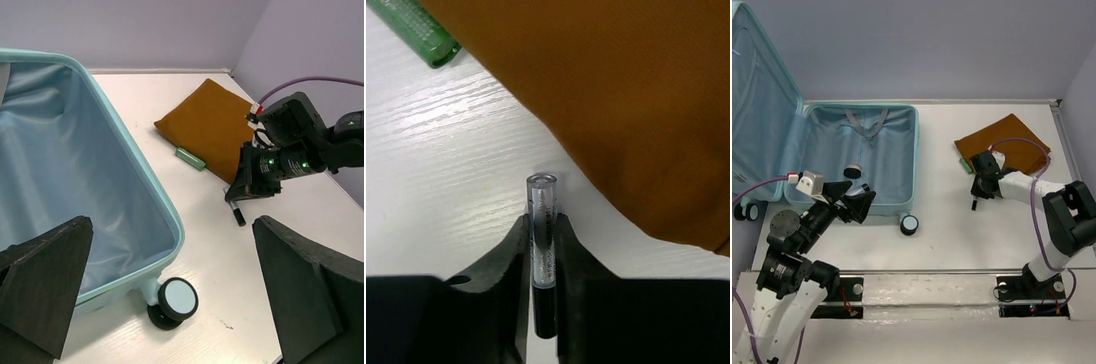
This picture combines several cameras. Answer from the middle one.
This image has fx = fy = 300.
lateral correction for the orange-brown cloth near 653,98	Right: 4.1cm
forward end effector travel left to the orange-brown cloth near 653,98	1.4cm
